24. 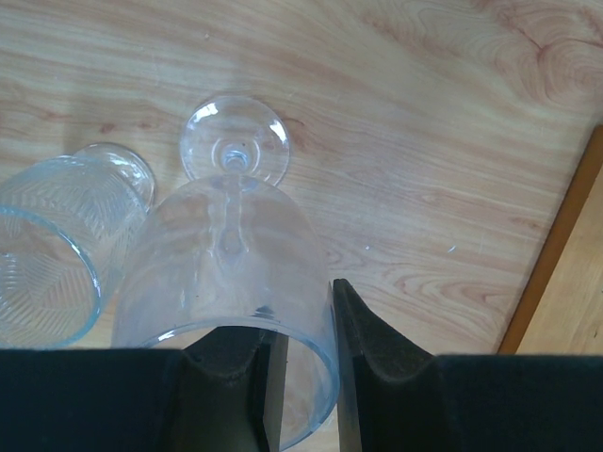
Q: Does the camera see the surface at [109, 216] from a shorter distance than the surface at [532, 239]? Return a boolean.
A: true
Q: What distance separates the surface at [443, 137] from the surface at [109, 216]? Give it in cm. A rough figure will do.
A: roughly 20 cm
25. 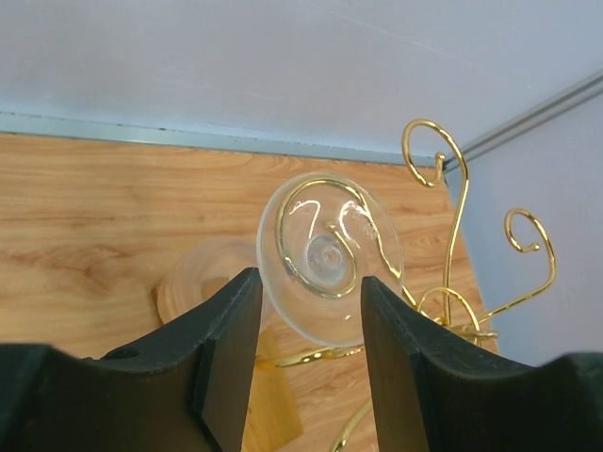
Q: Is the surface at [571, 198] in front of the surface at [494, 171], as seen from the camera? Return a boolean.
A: true
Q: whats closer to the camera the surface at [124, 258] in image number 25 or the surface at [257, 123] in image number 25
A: the surface at [124, 258] in image number 25
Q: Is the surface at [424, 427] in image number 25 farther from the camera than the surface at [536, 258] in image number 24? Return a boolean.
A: false
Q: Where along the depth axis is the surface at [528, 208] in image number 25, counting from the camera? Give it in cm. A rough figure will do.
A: roughly 78 cm
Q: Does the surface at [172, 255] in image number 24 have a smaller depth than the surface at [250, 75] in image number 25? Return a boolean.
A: true
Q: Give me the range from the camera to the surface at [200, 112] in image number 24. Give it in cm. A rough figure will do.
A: roughly 25 cm
